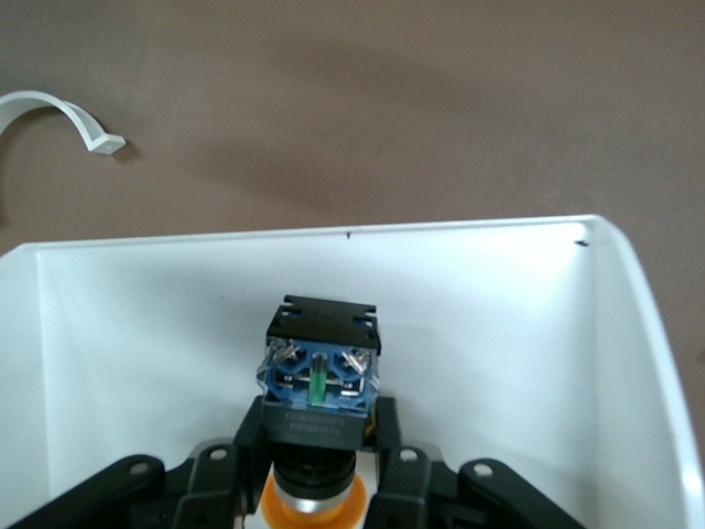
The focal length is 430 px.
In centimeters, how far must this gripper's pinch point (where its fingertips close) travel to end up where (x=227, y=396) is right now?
4.0

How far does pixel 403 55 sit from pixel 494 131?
0.105 m

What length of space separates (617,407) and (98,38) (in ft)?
1.727

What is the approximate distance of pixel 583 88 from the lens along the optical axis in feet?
1.167

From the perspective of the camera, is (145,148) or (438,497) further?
(145,148)

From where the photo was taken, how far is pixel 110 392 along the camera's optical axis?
0.170 metres

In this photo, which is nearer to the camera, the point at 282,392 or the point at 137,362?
the point at 282,392

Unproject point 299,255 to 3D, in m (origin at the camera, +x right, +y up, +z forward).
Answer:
(-0.019, 0.004, 0.146)

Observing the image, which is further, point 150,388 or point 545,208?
point 545,208

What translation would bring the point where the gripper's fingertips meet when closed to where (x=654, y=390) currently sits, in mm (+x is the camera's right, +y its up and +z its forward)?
(167, -5, 56)

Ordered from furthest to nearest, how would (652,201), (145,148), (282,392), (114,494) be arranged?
(145,148) → (652,201) → (282,392) → (114,494)

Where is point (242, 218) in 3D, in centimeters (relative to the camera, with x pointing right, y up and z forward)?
(-10.7, 4.5, 40.7)

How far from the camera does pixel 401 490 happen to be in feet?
0.332

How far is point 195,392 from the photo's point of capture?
16.6 centimetres

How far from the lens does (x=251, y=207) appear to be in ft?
1.330

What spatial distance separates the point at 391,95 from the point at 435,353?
0.291 meters

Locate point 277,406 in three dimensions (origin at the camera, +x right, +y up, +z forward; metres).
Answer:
(-0.024, -0.042, 0.128)

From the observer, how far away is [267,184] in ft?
1.320

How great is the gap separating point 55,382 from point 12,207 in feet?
1.258

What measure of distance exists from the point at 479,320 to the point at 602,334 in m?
0.043

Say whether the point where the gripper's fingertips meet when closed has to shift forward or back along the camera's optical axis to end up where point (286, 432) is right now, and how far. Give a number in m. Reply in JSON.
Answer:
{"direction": "back", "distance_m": 0.033}

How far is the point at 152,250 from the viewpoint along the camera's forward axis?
15.1 centimetres

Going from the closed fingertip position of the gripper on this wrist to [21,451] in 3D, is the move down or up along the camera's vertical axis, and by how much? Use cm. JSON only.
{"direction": "down", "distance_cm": 2.1}

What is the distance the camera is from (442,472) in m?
0.117

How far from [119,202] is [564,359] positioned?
428mm

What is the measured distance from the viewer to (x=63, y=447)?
0.181m

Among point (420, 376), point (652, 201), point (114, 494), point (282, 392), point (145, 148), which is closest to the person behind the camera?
point (114, 494)
